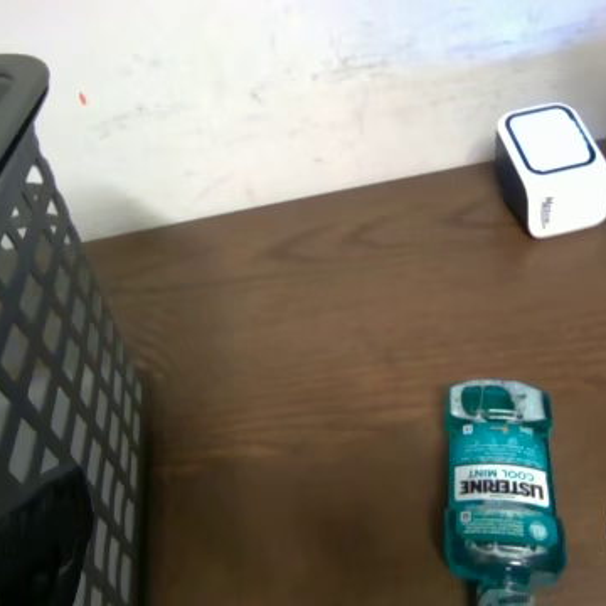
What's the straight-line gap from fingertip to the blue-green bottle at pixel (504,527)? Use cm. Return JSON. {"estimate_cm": 26.6}
